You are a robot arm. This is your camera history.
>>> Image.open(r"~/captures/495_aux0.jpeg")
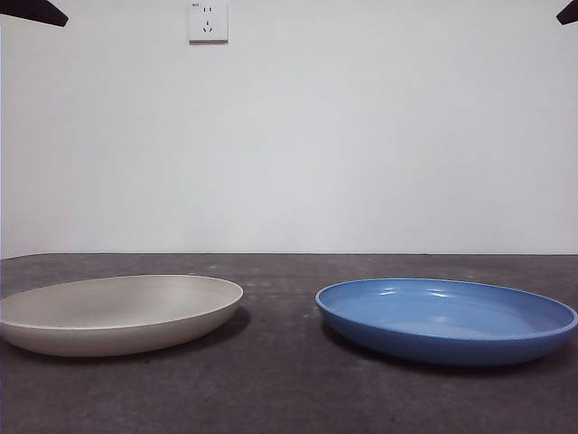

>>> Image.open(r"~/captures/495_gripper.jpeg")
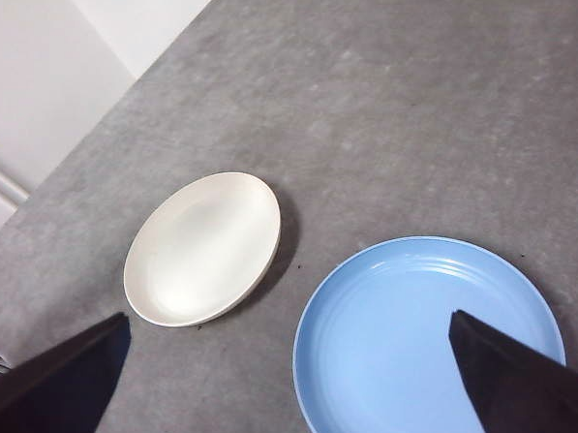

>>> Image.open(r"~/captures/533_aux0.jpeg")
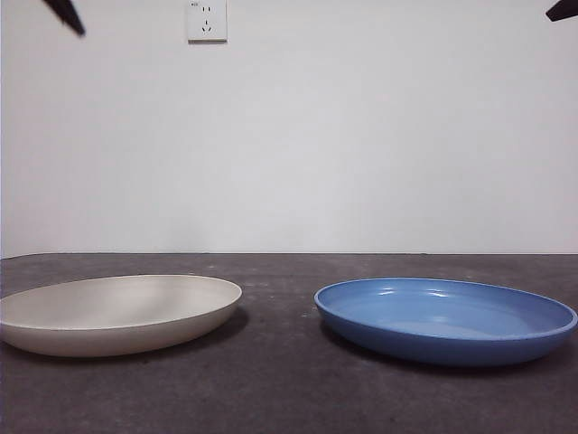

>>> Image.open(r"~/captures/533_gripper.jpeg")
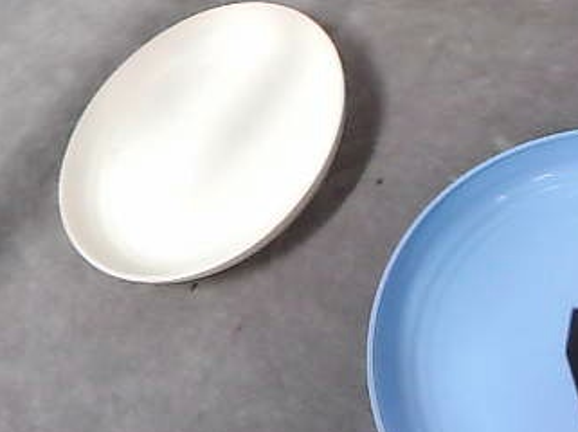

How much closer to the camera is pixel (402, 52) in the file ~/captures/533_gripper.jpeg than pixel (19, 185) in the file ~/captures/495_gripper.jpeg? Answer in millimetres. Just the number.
860
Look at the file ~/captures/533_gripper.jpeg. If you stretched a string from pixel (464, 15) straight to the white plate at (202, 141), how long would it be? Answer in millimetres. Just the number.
178
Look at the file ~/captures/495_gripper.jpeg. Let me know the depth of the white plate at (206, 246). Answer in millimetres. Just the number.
513
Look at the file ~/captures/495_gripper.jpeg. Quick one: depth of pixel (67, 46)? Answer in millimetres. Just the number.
1303
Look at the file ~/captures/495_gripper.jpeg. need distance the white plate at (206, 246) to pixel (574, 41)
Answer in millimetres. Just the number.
469
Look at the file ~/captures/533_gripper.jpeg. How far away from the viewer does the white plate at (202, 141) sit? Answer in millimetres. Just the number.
513
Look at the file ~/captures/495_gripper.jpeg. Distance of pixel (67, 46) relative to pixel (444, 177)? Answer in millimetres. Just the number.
1271
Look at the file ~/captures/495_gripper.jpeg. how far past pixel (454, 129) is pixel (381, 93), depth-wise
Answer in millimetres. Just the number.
79
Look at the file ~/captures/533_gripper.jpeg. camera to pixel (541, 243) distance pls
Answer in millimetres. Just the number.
380
